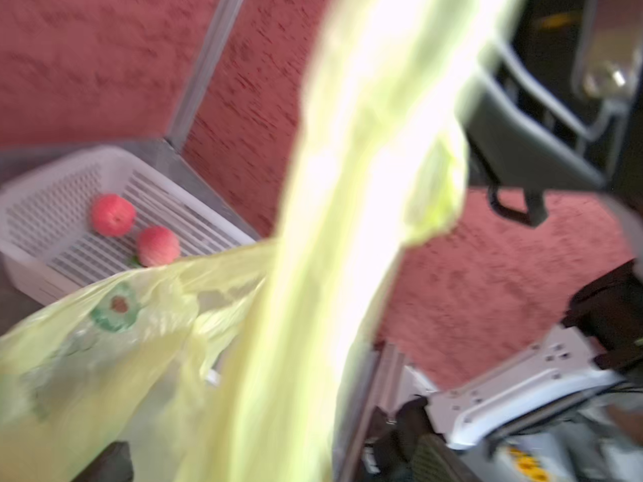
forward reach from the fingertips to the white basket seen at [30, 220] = 327 mm.
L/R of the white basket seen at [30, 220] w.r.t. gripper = Left.
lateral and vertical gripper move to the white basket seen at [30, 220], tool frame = 294 mm left; 54 mm down.
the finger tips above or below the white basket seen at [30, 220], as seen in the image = Below.
